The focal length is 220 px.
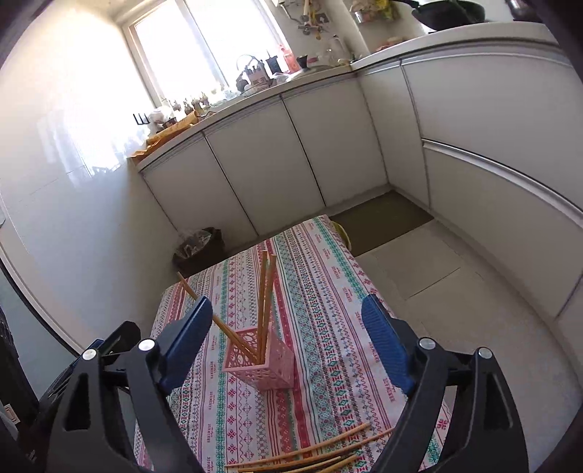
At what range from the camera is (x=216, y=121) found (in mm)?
885

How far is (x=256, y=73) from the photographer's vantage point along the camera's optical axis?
46.53 inches

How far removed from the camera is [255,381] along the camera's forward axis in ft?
0.95

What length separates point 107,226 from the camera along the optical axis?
626 millimetres

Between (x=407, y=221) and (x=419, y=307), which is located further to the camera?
(x=407, y=221)

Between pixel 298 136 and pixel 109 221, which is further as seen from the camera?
pixel 298 136

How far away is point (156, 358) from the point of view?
68 mm

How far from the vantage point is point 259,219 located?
116.9 cm

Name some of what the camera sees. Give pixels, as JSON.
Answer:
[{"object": "bright window", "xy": [204, 47]}]

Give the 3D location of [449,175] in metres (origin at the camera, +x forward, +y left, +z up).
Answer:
(0.613, -0.566, 0.227)

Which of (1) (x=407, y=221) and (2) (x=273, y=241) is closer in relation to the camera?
(2) (x=273, y=241)

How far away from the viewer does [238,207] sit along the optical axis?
3.668 feet

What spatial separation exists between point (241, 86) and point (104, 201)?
1.16 meters

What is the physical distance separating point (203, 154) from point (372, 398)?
3.554ft

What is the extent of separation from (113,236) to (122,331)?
2.451 ft

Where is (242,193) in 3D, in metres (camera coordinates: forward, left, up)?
(1.085, 0.222, 0.234)

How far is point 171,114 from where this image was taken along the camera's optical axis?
125.8cm

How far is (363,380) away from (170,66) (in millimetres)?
2026
